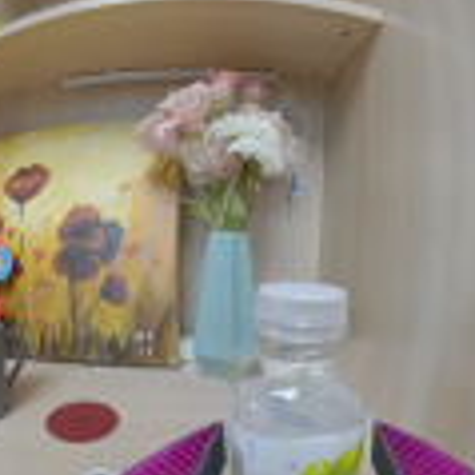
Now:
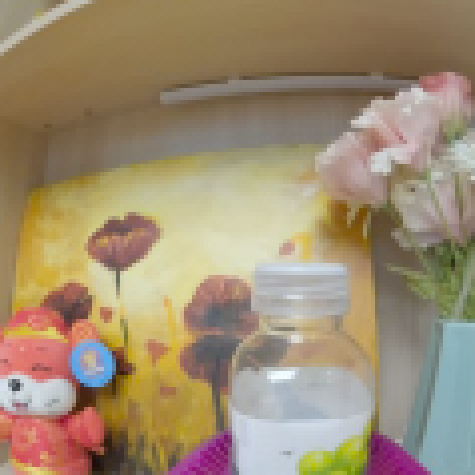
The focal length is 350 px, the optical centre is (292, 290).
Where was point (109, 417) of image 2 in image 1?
[6, 305]
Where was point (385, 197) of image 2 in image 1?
[175, 151]
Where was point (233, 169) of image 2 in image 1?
[101, 134]
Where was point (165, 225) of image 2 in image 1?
[54, 172]
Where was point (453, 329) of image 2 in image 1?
[214, 236]
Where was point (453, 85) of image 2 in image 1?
[224, 79]
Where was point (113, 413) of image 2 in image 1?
[9, 302]
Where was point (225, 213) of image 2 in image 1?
[91, 164]
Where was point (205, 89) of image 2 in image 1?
[93, 78]
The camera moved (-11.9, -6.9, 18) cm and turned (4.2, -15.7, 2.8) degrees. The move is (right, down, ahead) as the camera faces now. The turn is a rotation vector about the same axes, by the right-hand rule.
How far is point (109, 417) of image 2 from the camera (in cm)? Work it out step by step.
In image 1: (6, 305)
Lens distortion: too large to triangulate
Depth: about 35.8 cm
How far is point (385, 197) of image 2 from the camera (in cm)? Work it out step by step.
In image 1: (175, 151)
Lens distortion: too large to triangulate
Depth: about 28.6 cm
